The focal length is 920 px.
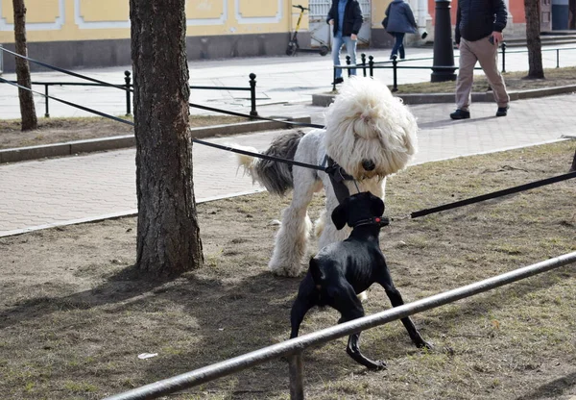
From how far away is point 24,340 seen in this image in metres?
5.16

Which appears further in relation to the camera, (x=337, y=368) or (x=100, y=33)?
(x=100, y=33)

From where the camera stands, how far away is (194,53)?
1163 inches

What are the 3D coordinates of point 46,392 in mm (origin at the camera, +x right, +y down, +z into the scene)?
(-1164, 928, 4418)

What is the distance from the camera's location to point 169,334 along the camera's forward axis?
5.26m

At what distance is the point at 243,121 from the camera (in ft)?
46.9

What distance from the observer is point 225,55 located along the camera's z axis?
30578mm

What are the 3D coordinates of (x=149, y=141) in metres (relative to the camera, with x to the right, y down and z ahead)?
(-0.97, -0.41, 6.39)

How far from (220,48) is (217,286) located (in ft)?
81.6

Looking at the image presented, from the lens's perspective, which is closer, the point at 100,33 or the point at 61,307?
the point at 61,307

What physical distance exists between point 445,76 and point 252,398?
1604cm

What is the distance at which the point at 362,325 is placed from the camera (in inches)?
130

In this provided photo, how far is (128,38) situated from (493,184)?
2083 cm

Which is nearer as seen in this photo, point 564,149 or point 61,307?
point 61,307

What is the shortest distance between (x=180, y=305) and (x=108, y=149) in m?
6.94

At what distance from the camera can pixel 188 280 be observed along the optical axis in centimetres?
633

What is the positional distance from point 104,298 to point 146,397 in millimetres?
3346

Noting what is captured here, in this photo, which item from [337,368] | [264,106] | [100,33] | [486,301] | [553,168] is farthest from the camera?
[100,33]

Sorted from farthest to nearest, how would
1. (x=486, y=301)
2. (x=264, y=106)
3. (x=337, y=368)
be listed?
(x=264, y=106), (x=486, y=301), (x=337, y=368)

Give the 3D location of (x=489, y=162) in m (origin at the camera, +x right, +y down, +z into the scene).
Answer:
(2.28, -0.43, 10.39)

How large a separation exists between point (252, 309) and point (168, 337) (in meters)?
0.68

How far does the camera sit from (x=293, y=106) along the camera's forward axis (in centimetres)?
1734

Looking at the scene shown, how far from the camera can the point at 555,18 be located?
41594 millimetres
